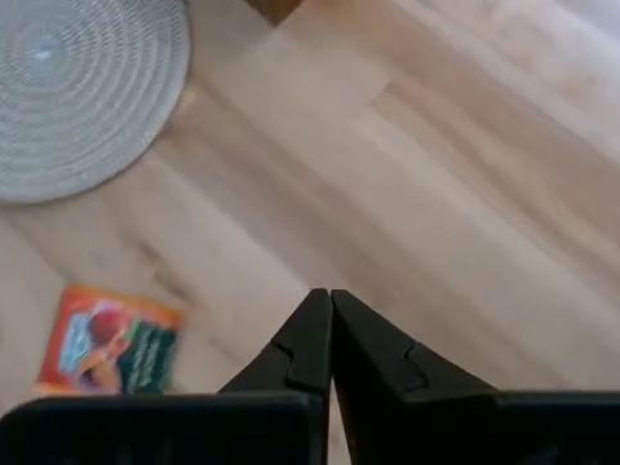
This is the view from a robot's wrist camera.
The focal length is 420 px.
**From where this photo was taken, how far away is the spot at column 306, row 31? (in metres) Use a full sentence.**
Measured from the camera, the spot at column 306, row 31 is 0.262 m away.

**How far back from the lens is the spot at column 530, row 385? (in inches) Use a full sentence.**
The distance between the lens and the spot at column 530, row 385 is 8.6 in.

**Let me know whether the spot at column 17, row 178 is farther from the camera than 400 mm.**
No

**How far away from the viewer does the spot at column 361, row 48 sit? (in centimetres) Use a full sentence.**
The spot at column 361, row 48 is at a depth of 25.8 cm.

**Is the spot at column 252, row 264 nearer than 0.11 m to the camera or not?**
No

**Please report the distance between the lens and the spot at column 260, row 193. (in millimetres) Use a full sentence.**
The spot at column 260, row 193 is at a depth of 247 mm.

